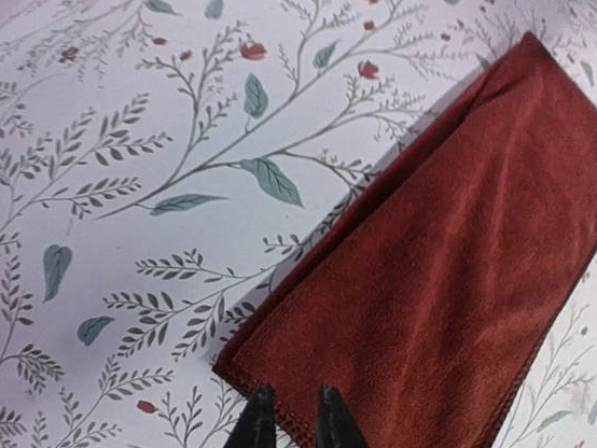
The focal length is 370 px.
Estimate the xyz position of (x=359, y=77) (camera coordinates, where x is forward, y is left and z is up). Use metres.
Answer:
(0.217, -0.038, 0.092)

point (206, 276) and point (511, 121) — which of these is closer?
point (206, 276)

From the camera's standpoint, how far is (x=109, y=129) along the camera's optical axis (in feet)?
0.619

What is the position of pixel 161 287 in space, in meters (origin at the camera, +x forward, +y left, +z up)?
(0.174, 0.069, -0.032)

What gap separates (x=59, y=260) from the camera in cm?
16.9

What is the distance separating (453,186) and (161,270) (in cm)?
16.2

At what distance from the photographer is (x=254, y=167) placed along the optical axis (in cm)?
19.4

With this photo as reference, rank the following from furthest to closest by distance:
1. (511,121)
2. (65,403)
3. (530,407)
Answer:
1. (511,121)
2. (530,407)
3. (65,403)

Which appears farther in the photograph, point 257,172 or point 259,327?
point 257,172

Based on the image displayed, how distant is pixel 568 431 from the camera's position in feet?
0.592

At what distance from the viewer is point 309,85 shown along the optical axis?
0.210m

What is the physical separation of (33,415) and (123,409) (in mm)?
58

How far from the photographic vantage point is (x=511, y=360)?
6.78 inches

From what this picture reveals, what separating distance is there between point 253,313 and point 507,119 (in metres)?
0.198

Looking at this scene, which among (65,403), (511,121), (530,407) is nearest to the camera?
(65,403)

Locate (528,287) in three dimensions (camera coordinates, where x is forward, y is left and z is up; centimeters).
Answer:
(18.5, -13.5, -3.8)

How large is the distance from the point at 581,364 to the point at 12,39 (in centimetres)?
47.8

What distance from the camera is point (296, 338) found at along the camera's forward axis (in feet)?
0.550

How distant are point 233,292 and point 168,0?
0.667 ft

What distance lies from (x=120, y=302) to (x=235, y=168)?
0.093 m

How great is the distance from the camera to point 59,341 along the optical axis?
159 mm

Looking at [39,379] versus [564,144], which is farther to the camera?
[564,144]

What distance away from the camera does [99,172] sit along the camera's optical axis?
182 millimetres
